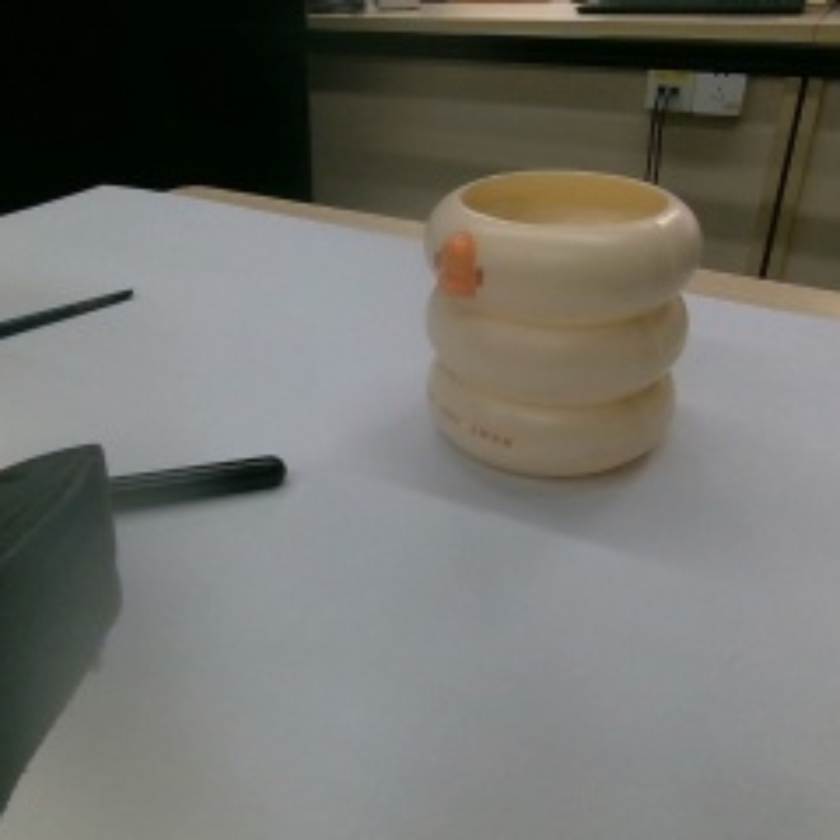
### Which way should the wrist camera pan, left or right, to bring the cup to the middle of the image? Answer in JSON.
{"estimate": "right"}

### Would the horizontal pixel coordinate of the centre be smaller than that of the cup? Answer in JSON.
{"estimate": "yes"}

